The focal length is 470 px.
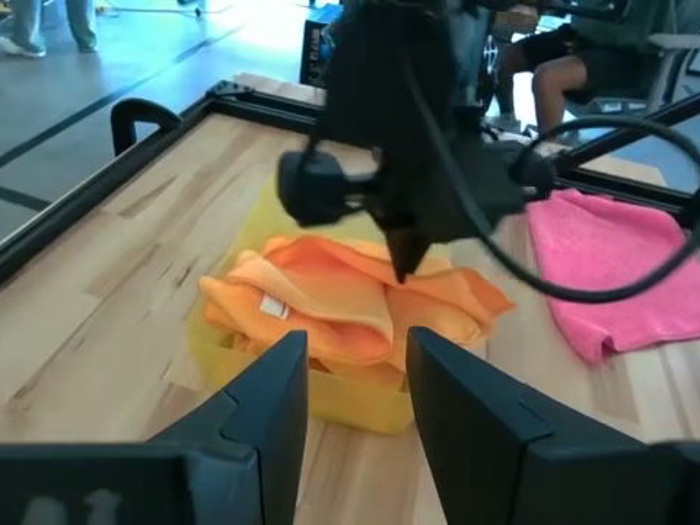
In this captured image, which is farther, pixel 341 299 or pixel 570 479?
pixel 341 299

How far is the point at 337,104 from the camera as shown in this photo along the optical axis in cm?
21.9

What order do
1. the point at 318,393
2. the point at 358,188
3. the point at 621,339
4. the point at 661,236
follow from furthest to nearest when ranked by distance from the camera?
the point at 661,236 → the point at 621,339 → the point at 318,393 → the point at 358,188

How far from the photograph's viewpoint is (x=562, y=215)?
2.092ft

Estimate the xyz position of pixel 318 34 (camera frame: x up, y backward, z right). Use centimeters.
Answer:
(138.2, -285.6, -19.5)

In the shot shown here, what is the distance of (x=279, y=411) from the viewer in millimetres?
67

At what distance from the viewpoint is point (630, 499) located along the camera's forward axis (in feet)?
0.142

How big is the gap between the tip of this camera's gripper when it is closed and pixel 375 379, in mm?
245

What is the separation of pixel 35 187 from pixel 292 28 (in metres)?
2.959

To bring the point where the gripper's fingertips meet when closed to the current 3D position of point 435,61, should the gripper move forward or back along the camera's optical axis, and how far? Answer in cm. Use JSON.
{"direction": "forward", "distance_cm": 9.5}

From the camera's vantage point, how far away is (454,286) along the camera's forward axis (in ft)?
1.248

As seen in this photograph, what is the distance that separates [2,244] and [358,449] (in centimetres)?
38.1

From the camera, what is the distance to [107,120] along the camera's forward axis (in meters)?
2.411

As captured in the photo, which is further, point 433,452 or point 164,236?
point 164,236

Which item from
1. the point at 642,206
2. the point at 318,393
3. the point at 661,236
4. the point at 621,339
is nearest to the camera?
the point at 318,393

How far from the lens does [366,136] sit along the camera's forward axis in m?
0.227

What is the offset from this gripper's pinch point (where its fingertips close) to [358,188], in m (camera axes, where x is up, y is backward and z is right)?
(0.068, -0.200, 0.003)

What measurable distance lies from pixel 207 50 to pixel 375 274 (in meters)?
3.563

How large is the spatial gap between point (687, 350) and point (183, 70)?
3.254 m

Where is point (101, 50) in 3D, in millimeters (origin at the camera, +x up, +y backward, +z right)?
(1467, -3124, -1718)

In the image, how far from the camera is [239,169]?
2.046ft

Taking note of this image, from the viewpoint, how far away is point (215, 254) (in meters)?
0.490

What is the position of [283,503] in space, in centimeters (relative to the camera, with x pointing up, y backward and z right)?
(-3.8, -7.3, -1.1)

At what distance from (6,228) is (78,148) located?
653mm

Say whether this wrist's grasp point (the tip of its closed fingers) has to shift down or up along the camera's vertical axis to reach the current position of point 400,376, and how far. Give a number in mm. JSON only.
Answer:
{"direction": "down", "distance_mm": 64}

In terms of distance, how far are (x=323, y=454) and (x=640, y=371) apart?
0.320 metres

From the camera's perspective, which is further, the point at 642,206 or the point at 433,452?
the point at 642,206
